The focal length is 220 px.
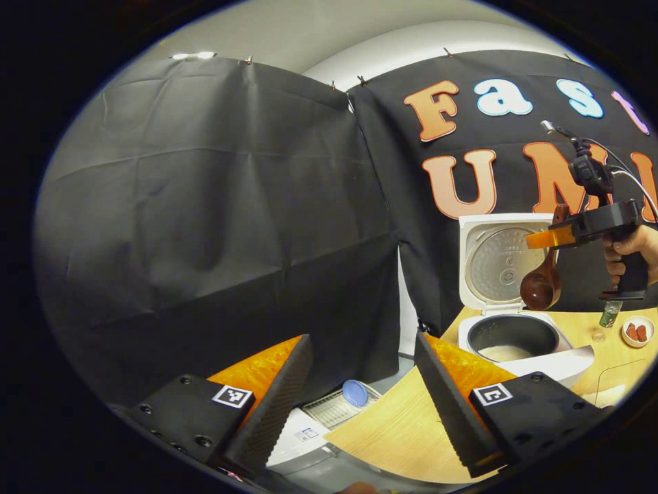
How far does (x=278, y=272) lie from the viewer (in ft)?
1.90

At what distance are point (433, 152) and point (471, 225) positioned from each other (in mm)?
647

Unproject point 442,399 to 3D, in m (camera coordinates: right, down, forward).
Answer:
(0.051, 0.083, 0.069)

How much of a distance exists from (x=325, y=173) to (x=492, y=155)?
662mm

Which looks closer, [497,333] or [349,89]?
[497,333]

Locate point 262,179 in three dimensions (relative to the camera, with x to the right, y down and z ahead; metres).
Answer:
(-0.194, -0.217, 0.581)

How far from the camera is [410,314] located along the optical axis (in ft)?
3.87

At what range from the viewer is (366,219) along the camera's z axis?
918mm

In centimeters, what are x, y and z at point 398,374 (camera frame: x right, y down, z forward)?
(46.3, 103.7, 126.1)

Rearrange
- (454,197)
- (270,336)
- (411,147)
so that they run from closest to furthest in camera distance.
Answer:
(270,336), (454,197), (411,147)

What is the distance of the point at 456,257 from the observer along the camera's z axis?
2.885 ft

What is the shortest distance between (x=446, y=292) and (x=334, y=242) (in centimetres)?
69.2

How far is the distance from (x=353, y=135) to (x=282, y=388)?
3.913ft

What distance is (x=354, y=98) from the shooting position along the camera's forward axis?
1052 millimetres

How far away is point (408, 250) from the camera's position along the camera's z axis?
1077 millimetres

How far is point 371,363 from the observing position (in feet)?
3.69

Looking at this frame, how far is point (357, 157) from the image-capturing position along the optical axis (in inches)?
38.62

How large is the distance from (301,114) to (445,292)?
1.18 m

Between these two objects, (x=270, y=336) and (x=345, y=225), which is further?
(x=345, y=225)

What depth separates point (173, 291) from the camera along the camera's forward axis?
0.37 metres

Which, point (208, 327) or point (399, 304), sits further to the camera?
point (399, 304)

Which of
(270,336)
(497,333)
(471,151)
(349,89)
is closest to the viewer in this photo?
(497,333)

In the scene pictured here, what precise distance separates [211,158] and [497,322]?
846 millimetres
